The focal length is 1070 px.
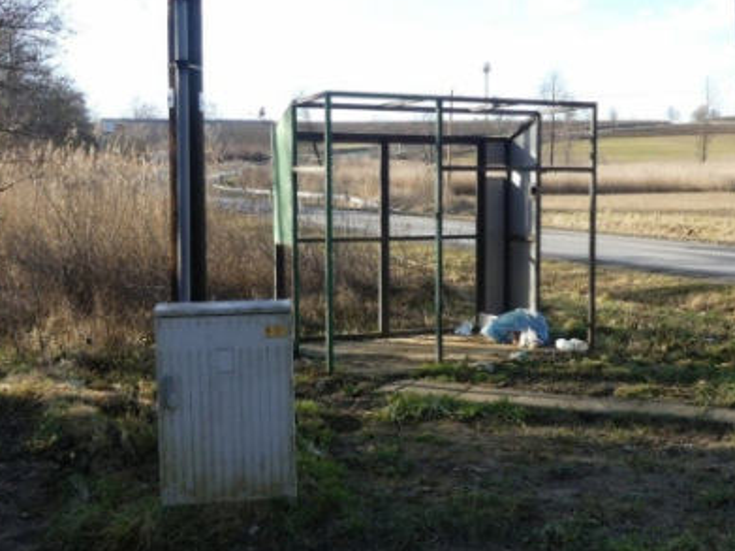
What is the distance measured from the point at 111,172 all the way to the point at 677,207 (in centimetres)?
2919

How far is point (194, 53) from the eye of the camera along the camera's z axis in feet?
23.8

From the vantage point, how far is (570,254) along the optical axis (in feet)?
70.3

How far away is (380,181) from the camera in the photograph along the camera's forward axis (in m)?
11.6

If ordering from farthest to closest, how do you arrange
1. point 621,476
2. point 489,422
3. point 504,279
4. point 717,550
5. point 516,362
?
point 504,279, point 516,362, point 489,422, point 621,476, point 717,550

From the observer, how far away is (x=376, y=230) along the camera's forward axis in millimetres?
14106

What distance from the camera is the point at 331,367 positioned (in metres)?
9.55

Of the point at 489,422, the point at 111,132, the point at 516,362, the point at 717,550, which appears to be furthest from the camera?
the point at 111,132

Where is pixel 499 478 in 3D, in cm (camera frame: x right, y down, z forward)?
(77, 118, 623)

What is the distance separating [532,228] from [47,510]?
6.47 meters

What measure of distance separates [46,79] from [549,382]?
1237cm

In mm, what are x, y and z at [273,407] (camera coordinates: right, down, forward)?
(-482, 680, 5632)

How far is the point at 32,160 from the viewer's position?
15.5 meters

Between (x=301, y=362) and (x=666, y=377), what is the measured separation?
3389 mm

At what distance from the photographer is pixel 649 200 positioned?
45.6 m

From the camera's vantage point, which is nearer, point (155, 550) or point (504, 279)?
point (155, 550)

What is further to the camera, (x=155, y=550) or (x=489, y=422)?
(x=489, y=422)

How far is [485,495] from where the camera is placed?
18.9 ft

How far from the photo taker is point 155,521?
5.38 metres

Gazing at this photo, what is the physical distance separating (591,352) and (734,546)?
5.26 m

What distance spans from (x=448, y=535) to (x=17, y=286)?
791 cm

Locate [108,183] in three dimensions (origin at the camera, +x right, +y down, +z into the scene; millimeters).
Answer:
(-3222, -1155, 13698)

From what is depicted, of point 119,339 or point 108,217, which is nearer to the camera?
point 119,339
